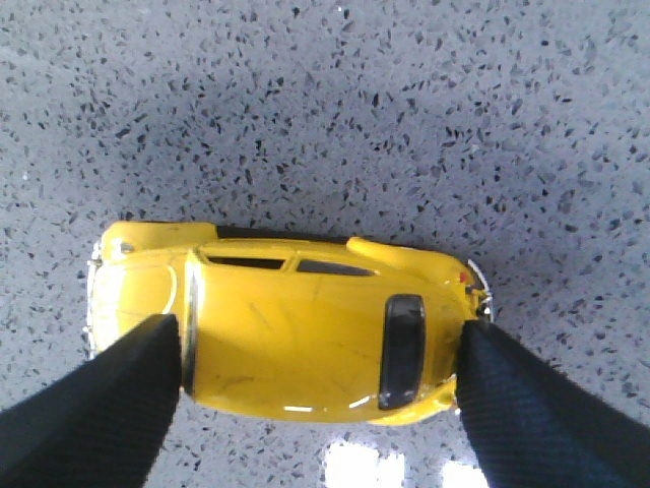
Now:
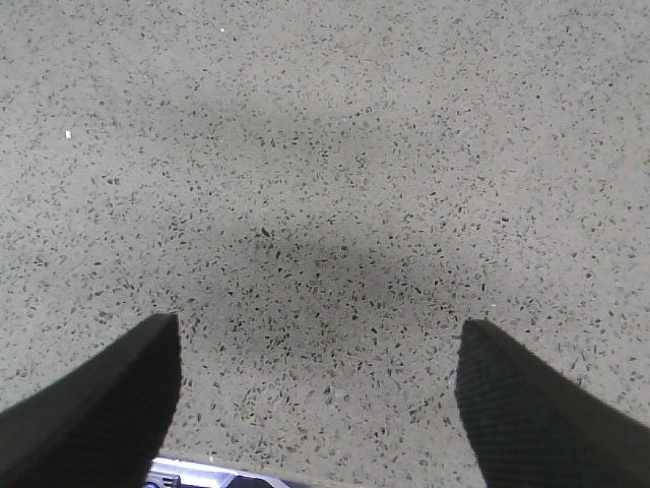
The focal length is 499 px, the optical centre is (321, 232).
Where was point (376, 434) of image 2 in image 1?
out of view
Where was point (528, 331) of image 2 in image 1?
out of view
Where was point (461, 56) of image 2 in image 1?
out of view
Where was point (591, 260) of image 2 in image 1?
out of view
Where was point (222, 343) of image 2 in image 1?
out of view
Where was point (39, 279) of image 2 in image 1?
out of view
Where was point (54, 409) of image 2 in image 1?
on the gripper
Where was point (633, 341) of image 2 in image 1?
out of view
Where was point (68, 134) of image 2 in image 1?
out of view
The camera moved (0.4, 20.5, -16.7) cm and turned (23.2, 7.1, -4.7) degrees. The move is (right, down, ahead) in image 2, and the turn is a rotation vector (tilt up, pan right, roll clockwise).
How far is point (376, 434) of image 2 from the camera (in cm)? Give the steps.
Same point in image 1: out of view, so can't triangulate
Estimated depth ~ 21.7 cm
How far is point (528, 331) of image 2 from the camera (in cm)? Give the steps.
Same point in image 1: out of view, so can't triangulate
Estimated depth ~ 23.0 cm
